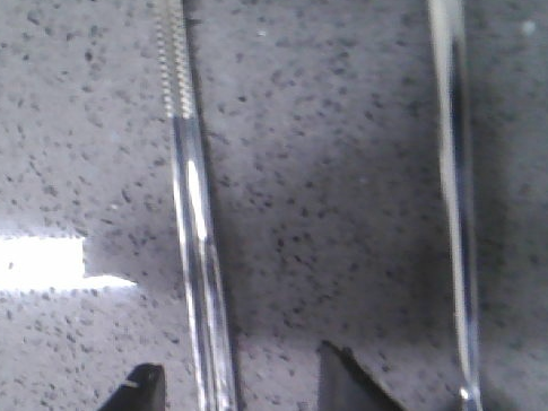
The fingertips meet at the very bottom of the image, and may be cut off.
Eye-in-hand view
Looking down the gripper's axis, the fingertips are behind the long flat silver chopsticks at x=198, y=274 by 2.0 in.
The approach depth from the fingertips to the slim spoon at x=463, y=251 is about 2.1 in.
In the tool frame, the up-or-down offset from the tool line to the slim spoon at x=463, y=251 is 0.5 in up.
